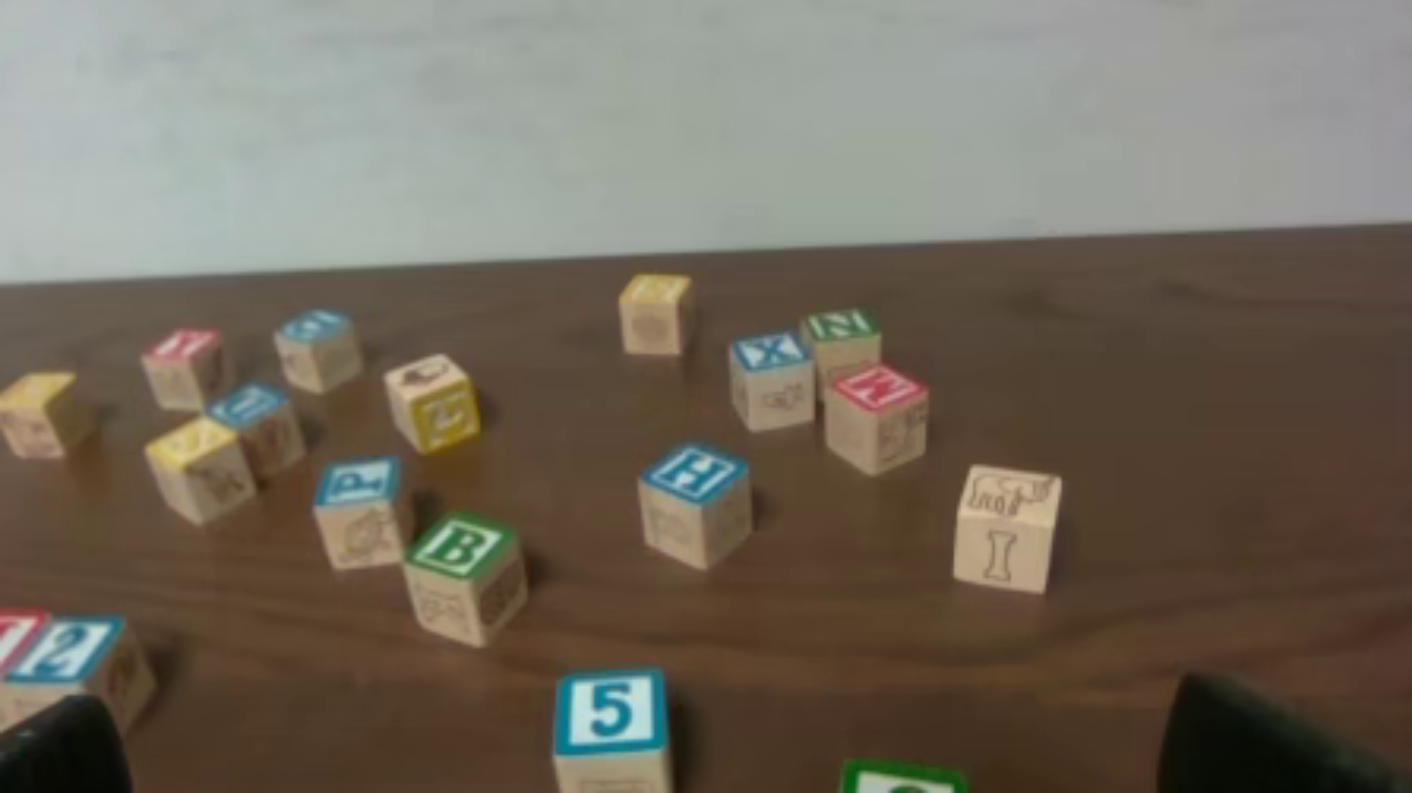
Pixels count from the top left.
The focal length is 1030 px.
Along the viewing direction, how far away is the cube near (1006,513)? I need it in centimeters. 33.1
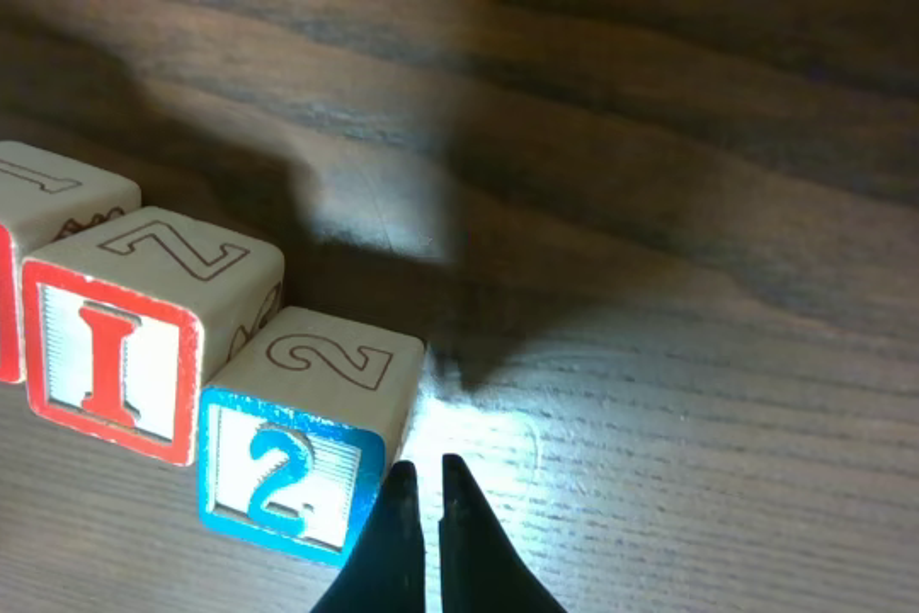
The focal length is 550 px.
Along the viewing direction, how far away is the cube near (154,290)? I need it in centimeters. 7.9
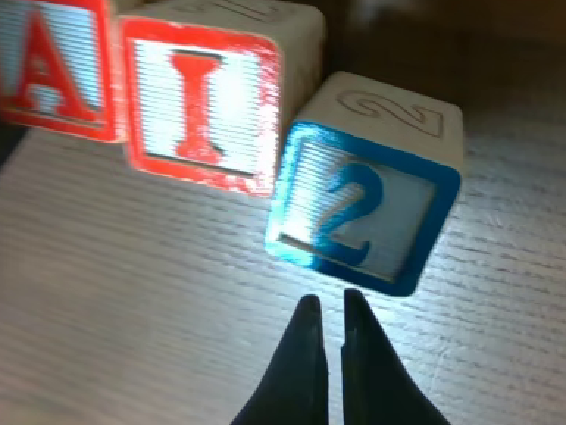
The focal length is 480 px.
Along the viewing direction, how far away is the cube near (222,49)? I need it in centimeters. 7.6
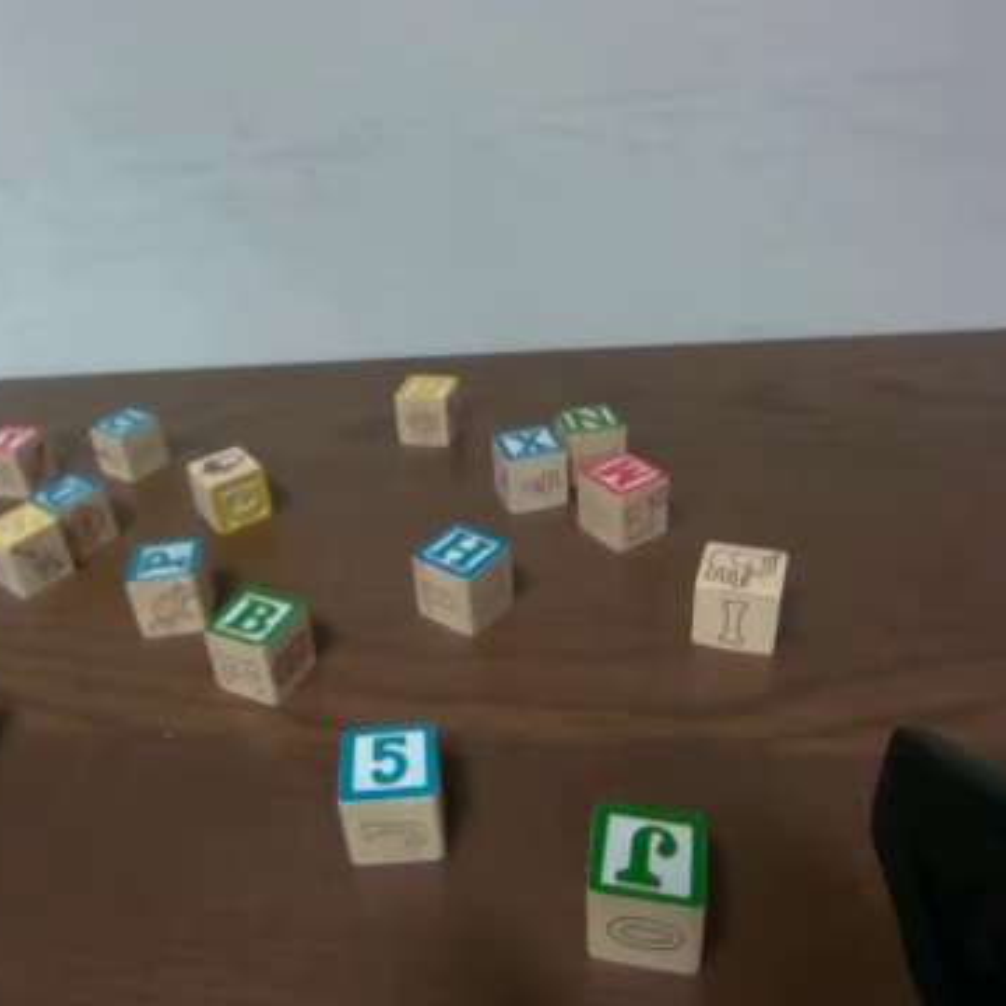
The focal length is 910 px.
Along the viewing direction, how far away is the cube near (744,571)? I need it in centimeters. 33.6
